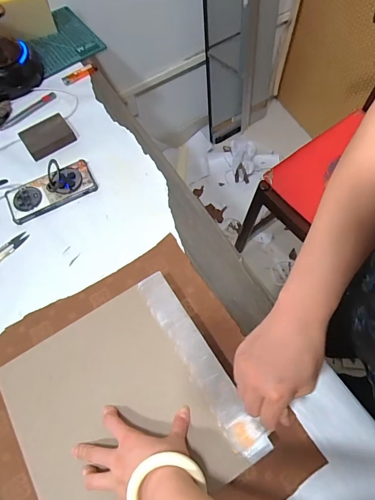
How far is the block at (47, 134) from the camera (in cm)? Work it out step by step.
Endpoints: (26, 148), (69, 125)
Physical size: about 10.7 cm
Size in the image = sqrt((69 - 26)^2 + (148 - 125)^2) = 49 px
Focal length: about 350 px
Depth = focal length * physical size / size in the image = 350 * 10.7 / 49 = 76.4 cm
